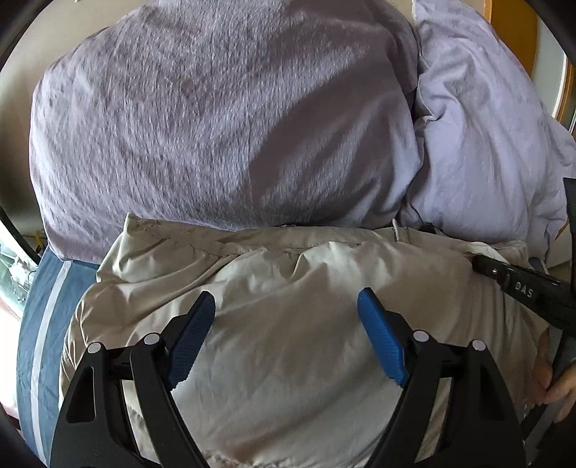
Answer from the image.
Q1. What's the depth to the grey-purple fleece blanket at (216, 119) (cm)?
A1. ~17.6 cm.

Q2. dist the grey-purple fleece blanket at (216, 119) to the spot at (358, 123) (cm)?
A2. ~14.5 cm.

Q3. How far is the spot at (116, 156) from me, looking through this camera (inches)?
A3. ~6.8 in.

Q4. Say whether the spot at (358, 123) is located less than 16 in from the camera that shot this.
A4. Yes.

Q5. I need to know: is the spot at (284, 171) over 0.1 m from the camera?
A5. Yes.

